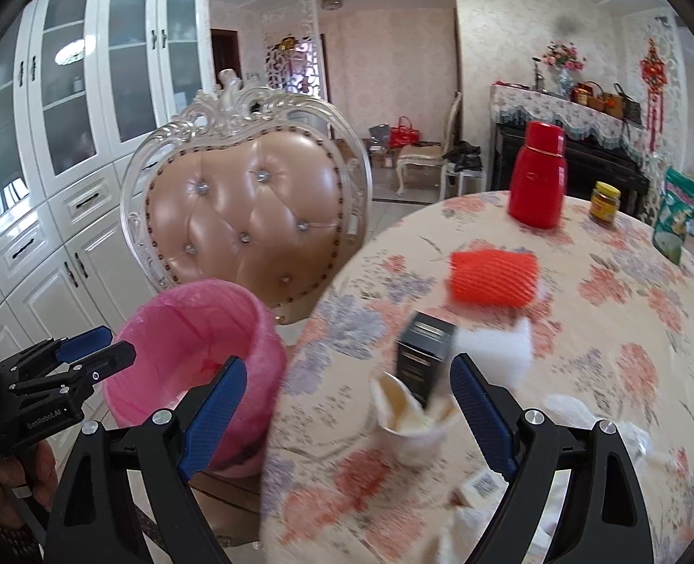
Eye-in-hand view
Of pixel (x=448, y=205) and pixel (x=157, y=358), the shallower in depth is pixel (x=157, y=358).
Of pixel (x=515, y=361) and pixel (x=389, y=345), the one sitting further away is pixel (x=389, y=345).
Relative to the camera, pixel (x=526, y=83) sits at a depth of 1654 mm.
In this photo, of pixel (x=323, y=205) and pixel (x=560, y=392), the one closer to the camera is pixel (x=560, y=392).
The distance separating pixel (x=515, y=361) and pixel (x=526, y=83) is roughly 2715 mm.
